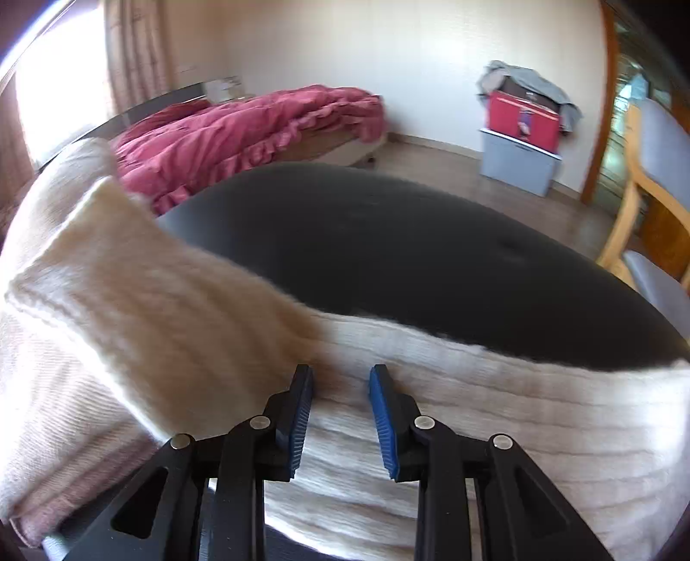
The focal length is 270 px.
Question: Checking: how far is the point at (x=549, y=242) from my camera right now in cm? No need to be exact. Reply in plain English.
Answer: The camera is 19 centimetres from the point at (x=549, y=242).

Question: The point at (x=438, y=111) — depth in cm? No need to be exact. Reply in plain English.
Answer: Close to 161 centimetres.

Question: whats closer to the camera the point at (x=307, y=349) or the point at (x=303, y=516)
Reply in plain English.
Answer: The point at (x=303, y=516) is closer.

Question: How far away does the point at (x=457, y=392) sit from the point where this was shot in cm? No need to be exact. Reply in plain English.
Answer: I'd say 12 centimetres.

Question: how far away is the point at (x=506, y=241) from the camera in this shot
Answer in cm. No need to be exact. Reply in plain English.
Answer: It's about 19 centimetres away.

